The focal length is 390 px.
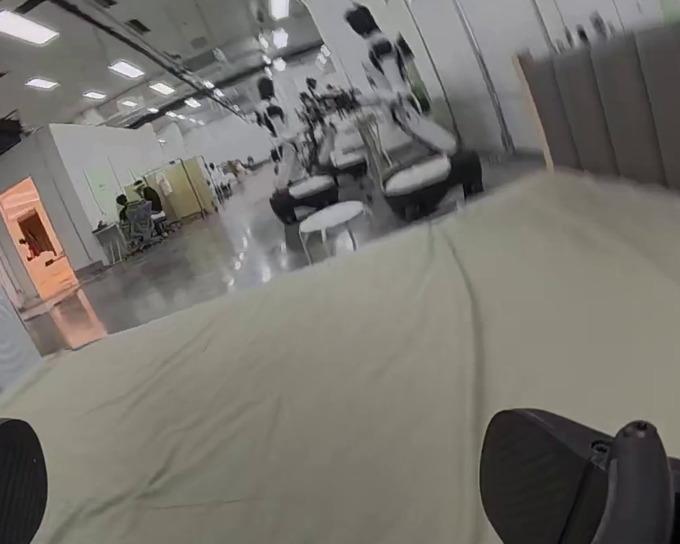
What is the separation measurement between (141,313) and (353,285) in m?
2.910

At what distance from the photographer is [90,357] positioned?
102.3 cm

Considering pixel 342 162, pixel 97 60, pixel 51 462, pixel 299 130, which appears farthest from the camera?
pixel 97 60

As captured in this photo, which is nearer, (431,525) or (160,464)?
(431,525)

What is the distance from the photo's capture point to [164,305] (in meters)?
3.125

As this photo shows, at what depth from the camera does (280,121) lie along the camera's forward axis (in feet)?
12.290

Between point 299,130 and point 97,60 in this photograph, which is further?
point 97,60

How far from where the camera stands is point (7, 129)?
509.8 cm

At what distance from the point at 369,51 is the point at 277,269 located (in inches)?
67.77

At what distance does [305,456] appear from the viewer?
45.4 centimetres

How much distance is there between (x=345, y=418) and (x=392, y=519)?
17.9 centimetres

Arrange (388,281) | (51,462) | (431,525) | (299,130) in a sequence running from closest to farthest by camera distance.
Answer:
1. (431,525)
2. (51,462)
3. (388,281)
4. (299,130)

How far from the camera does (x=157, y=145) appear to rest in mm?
7622

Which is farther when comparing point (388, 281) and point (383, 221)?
point (383, 221)

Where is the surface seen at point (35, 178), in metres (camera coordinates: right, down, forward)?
(-5.856, -1.763, 5.832)

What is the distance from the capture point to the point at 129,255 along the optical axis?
6.893 metres

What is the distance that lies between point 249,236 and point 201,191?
12.557 feet

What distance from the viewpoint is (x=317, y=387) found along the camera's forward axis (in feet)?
1.924

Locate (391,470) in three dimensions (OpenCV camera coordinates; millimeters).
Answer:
(64, 215, 396)

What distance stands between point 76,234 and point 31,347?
4950mm

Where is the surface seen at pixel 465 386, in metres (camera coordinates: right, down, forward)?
(0.162, 0.145, 0.477)

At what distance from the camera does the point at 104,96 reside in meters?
6.974

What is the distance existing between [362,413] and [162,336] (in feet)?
2.414
